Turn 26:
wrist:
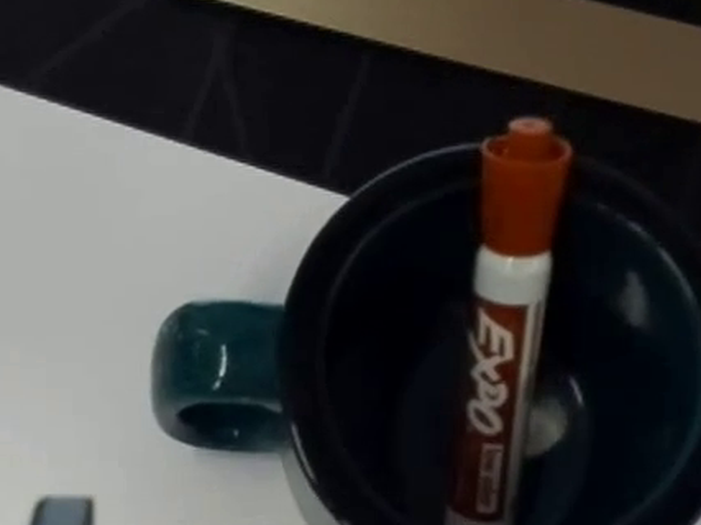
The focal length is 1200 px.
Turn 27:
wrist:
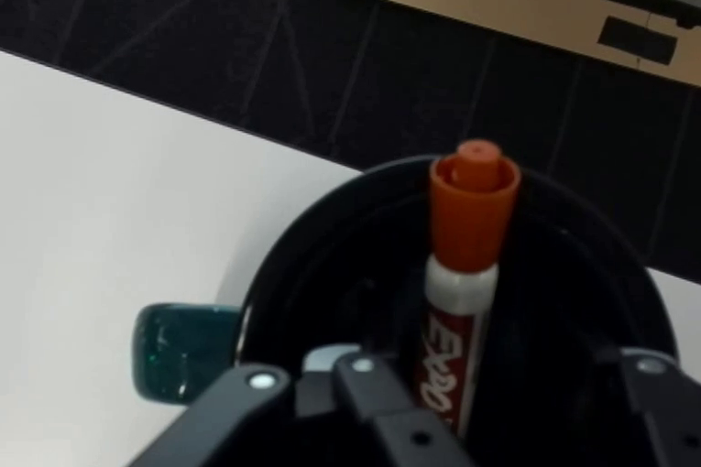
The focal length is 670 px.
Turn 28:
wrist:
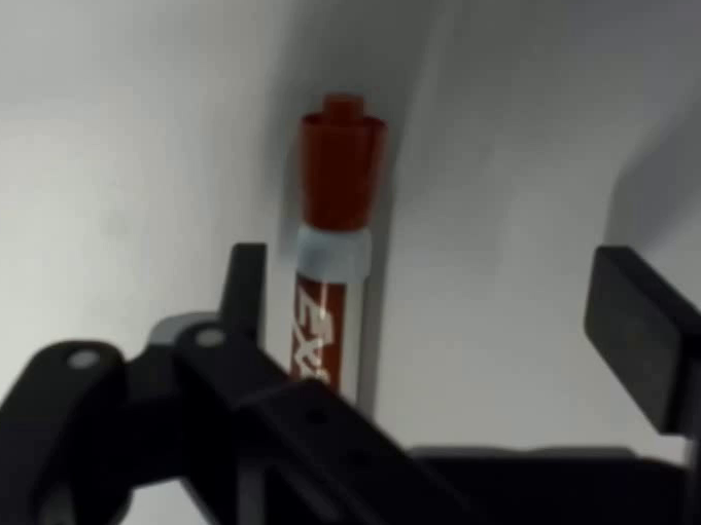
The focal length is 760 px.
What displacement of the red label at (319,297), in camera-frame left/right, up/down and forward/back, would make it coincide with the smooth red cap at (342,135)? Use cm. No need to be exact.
0 cm to the right, 4 cm up and 1 cm back.
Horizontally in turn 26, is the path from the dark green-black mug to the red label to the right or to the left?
Right.
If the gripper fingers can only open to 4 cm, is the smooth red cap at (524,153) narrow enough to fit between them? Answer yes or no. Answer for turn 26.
Yes.
